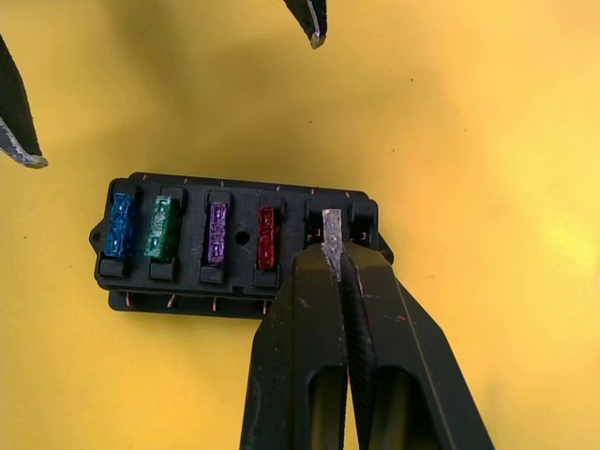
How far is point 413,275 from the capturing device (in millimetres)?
148

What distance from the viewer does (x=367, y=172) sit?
0.16m

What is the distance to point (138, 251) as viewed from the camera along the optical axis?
117 mm

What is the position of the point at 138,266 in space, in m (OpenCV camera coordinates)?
(-0.050, 0.014, 0.116)

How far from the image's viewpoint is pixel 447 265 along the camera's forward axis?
150 mm

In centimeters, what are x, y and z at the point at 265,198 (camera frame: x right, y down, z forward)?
(-1.1, -0.8, 12.1)

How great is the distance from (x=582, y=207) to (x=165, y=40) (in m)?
0.20

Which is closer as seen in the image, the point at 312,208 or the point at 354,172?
the point at 312,208

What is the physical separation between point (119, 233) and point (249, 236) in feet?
0.13

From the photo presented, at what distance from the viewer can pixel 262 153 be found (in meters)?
0.15

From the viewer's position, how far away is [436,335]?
2.60 inches

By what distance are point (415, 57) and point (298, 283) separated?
14.2cm

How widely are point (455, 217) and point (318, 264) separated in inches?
3.77

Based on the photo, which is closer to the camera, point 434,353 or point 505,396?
point 434,353

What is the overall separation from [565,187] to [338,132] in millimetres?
104

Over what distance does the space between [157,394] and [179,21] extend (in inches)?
5.98

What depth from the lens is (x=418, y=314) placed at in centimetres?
6.9

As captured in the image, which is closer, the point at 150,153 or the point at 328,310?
the point at 328,310

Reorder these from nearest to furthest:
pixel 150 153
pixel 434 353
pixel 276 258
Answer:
pixel 434 353, pixel 276 258, pixel 150 153

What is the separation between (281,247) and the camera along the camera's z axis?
11.9 centimetres

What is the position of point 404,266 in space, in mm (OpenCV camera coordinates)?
(42, 17, 148)

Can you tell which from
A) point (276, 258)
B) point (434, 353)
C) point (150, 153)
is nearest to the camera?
point (434, 353)

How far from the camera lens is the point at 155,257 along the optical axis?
113 mm
